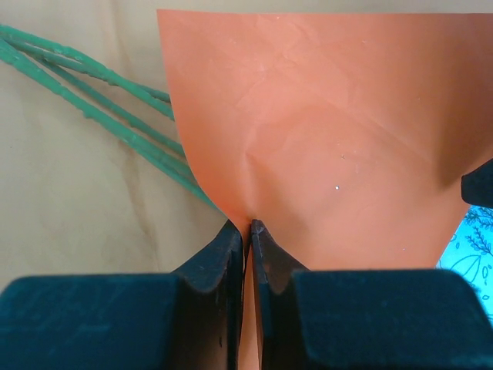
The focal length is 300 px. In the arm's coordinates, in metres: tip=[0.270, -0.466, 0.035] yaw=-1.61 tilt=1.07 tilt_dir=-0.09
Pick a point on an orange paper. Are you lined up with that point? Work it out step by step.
Orange paper: pixel (334, 129)
Spot straight below the gripper: (246, 223)
Offset right in the image: about 0.049 m
Offset up in the image: about 0.052 m
Image right, in the arm's axes = (cos(yaw), sin(yaw)) = (cos(-1.61), sin(-1.61)) = (-0.039, -0.999)
Image up, in the arm's axes = (-sin(yaw), cos(yaw)) = (0.999, -0.039)
Move = offset right * image right + offset up * image up = 0.049 * (-0.039, -0.999) + 0.052 * (0.999, -0.039) = (0.050, -0.051) m
Target = tip + move = (0.270, -0.466) + (0.050, -0.051) = (0.320, -0.517) m
Distance to move = sqrt(0.050^2 + (-0.051)^2) = 0.071 m
Lined up (within 0.02 m)? 0.071 >= 0.02, so no
